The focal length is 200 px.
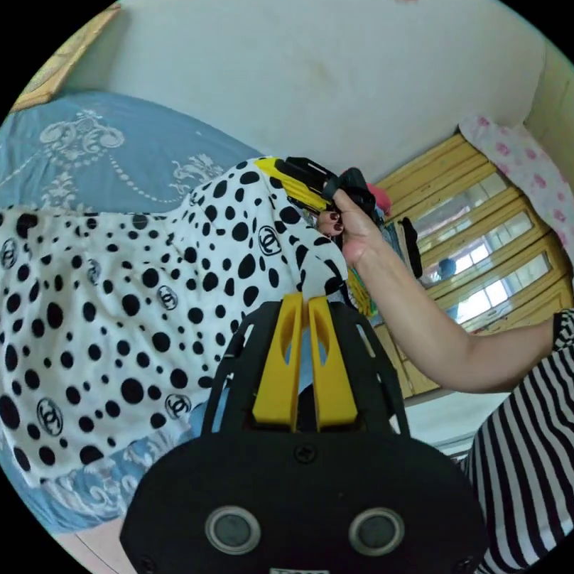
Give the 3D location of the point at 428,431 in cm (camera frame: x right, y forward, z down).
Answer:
(137.0, 130.8, 141.5)

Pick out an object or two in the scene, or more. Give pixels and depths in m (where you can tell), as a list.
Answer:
- yellow wooden wardrobe (488, 240)
- pale blue patterned bedspread (125, 148)
- colourful stacked clothes (390, 237): 1.151 m

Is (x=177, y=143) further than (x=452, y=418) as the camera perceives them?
No

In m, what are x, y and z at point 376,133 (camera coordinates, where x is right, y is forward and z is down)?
(0.611, 1.118, -1.137)

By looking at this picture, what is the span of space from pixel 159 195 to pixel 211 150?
0.386m

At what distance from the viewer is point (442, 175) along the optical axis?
4.260 ft

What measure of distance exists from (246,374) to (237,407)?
0.014 meters

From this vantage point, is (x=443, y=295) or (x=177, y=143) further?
(x=443, y=295)

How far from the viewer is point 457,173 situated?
120.7cm

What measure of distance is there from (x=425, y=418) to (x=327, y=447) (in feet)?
7.220

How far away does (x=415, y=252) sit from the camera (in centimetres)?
107.6

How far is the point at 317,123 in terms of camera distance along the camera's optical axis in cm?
95.1

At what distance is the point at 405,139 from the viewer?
122.8 cm

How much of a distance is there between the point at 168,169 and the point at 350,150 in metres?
1.324

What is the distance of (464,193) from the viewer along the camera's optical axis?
122.3 centimetres

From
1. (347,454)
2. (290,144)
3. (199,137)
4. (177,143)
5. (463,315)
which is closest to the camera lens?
(347,454)

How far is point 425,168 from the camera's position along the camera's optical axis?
1389mm

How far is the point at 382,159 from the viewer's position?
1.431m
